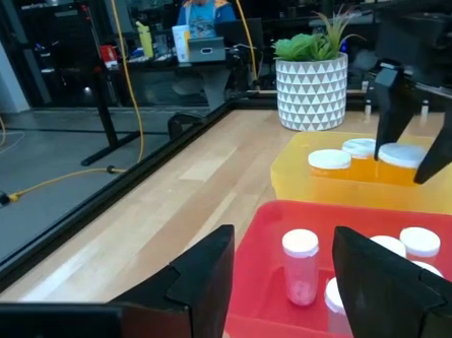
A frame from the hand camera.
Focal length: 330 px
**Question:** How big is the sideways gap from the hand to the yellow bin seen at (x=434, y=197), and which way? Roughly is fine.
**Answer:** right 145 millimetres

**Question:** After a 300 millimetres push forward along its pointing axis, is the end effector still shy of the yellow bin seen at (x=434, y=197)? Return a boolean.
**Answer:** false

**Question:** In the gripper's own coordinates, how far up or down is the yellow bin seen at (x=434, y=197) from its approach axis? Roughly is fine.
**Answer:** down 51 millimetres

